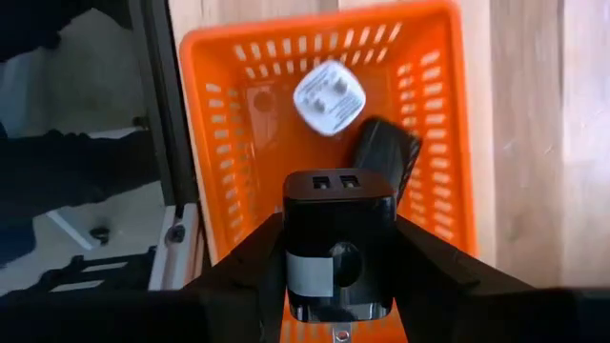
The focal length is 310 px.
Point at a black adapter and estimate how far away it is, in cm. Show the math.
Position in the image: (339, 201)
Edge pixels: (286, 245), (390, 245)
Size in the image = 390 − 286 = 104 px
Actual size ≈ 2.9 cm
Depth = focal length × actual size ÷ size in the image = 310 × 2.9 ÷ 104 = 8.6 cm
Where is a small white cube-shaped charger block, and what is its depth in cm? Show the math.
Position in the image: (329, 96)
Edge pixels: (306, 121), (353, 74)
Size in the image = √((353 − 306)² + (121 − 74)²) = 66 px
Actual size ≈ 3.1 cm
Depth = focal length × actual size ÷ size in the image = 310 × 3.1 ÷ 66 = 14.6 cm
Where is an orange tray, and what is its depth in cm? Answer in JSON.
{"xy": [246, 61], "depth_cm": 15.0}
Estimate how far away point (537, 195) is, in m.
0.198
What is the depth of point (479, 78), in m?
0.187
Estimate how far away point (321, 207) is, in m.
0.083
